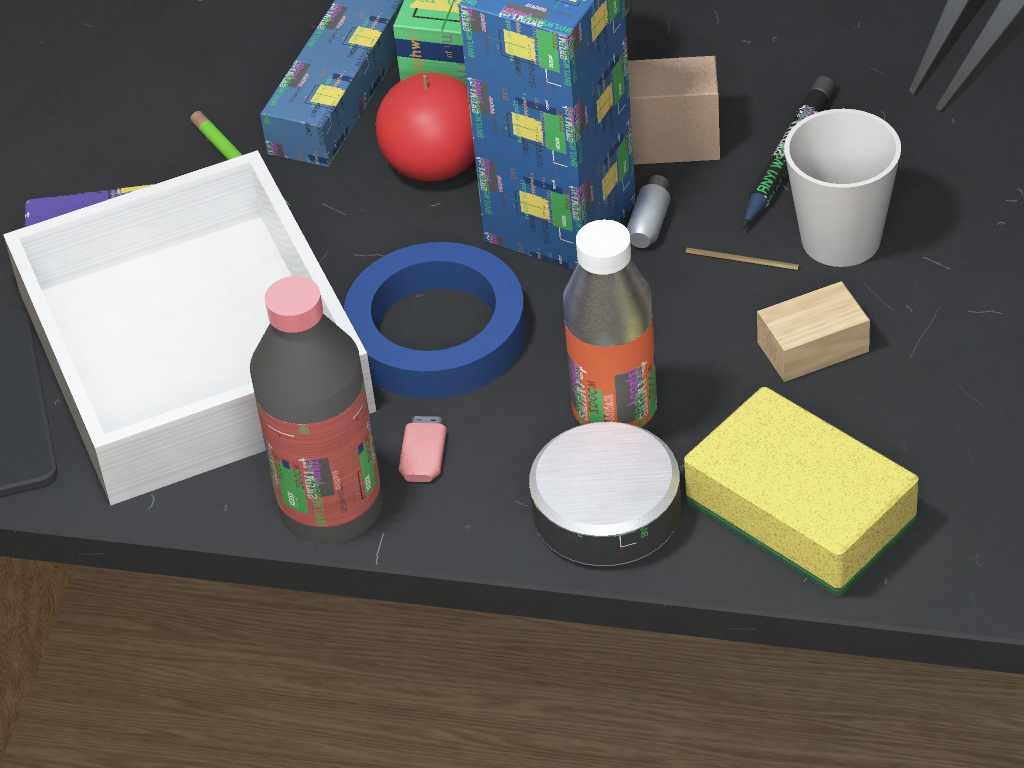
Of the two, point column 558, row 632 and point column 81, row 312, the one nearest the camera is point column 81, row 312.
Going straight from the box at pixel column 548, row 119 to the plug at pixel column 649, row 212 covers 0.12 m.
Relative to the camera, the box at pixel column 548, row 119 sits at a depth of 1.68 m.
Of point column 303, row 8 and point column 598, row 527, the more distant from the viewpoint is point column 303, row 8.
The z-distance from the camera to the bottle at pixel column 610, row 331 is 1.58 m.
